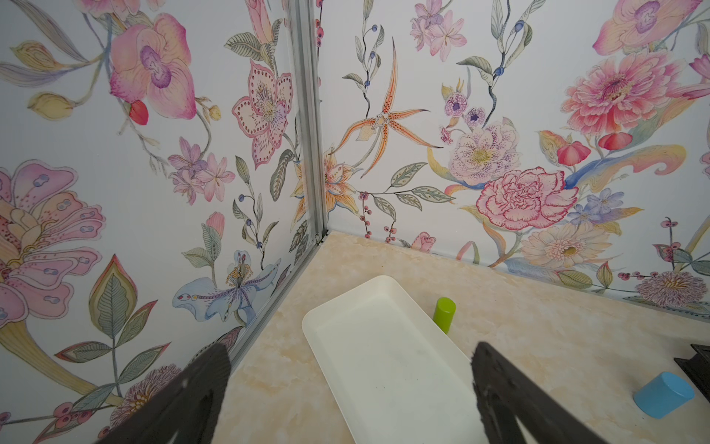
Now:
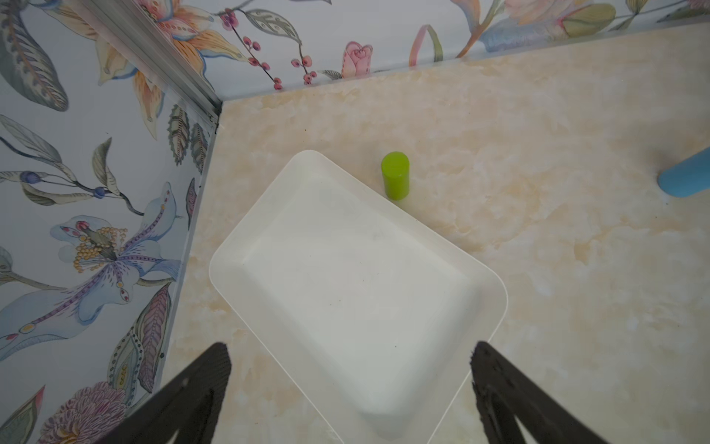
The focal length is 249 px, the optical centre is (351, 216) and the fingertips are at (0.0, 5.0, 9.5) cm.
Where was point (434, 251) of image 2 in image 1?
[463, 381]
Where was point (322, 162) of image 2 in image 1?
[394, 288]
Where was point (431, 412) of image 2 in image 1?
out of view
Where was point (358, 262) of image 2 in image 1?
[403, 366]
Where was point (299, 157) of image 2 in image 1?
[380, 278]
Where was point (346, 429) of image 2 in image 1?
out of view
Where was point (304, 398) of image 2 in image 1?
out of view
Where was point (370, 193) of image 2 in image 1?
[425, 318]
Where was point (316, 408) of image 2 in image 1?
out of view
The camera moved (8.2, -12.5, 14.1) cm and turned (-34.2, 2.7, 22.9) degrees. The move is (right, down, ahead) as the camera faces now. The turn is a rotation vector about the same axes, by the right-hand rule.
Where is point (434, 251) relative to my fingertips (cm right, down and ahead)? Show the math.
Match in image 1: (463, 381)
Lens distortion: small, but non-square pixels can throw off triangulation
Estimated depth: about 27.6 cm
Right of the camera: about 9.2 cm
Down from the camera: about 3.7 cm
Offset = (right, down, depth) - fingertips = (9.2, 3.7, 27.6) - (0.0, 5.0, 9.5) = (9.2, -1.3, 18.1) cm
Between the fingers? no
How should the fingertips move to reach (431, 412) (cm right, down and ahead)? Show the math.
Match in image 1: out of view, so can't triangulate
Estimated depth: about 22.0 cm
Right of the camera: about 7.1 cm
Down from the camera: about 16.2 cm
Offset = (right, down, depth) - fingertips = (7.1, 16.2, 22.0) - (0.0, 5.0, 9.5) = (7.1, 11.2, 12.5) cm
Between the fingers? no
